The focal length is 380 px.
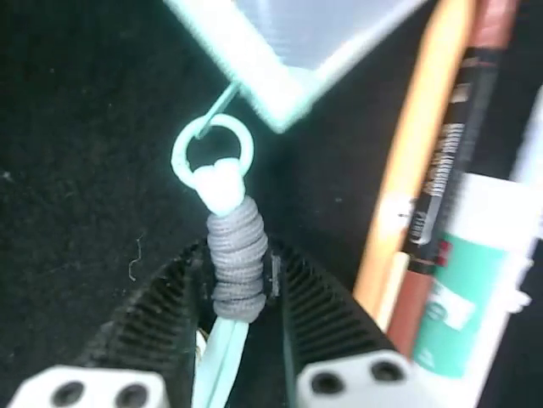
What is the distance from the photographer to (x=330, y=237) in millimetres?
138

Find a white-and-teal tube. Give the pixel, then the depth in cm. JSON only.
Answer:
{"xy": [462, 280], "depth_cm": 12.7}

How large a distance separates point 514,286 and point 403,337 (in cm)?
4.1

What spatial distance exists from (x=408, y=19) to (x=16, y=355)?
17.7cm

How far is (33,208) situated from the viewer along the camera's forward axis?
0.128 metres

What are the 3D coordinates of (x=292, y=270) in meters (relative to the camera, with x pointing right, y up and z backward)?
(0.008, -0.022, -0.115)

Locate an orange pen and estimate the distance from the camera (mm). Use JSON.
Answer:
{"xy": [416, 170], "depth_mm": 127}

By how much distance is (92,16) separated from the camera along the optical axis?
0.118 metres

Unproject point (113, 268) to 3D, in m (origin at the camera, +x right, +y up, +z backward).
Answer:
(-0.053, -0.024, -0.134)

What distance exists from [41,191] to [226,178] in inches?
2.45

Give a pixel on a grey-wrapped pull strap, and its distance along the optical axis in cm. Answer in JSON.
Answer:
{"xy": [238, 246], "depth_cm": 12.0}

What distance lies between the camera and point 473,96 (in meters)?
0.125

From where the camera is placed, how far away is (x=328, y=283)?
107mm

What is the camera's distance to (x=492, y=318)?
0.129 m

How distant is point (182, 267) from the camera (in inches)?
4.54

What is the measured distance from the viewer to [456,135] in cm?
12.7

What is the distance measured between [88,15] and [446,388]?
16.9 cm

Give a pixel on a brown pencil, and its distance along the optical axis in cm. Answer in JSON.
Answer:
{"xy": [466, 120], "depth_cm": 12.6}

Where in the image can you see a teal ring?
(211, 154)
